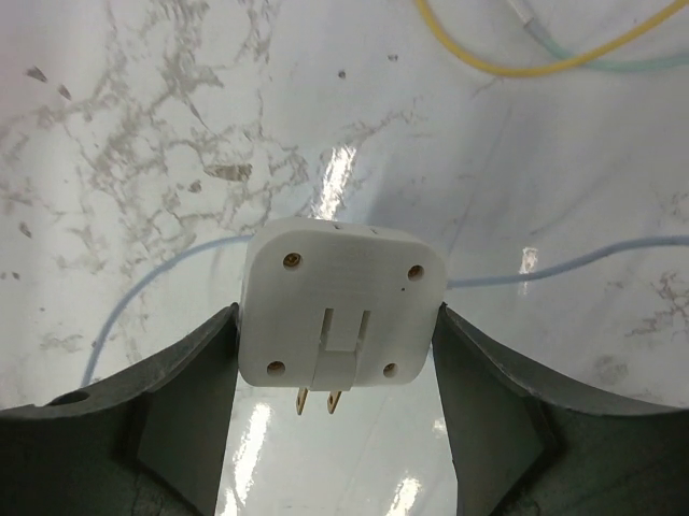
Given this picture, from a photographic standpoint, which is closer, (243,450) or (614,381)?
(614,381)

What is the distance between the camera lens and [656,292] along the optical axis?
16.6 centimetres

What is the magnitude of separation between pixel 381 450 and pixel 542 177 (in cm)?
15.4

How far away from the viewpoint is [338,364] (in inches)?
5.46

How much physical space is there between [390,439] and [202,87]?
0.198 m

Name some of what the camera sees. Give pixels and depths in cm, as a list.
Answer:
- white square socket block [342,306]: 13.1 cm

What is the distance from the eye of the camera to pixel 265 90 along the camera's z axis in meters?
0.193

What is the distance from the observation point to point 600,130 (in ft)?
0.522

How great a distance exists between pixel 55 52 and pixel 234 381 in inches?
8.22

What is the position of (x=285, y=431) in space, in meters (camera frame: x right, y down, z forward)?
(-0.032, 0.096, 0.233)

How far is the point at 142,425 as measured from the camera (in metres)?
0.073

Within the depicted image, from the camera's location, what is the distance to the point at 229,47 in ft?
0.634

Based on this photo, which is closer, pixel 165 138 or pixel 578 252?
pixel 578 252

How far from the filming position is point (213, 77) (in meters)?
0.199

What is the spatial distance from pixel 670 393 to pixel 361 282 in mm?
146

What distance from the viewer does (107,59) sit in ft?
0.699

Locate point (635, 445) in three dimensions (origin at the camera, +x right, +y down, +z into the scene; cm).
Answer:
(3.4, 2.1, 4.8)

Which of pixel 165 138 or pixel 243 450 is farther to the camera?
pixel 243 450
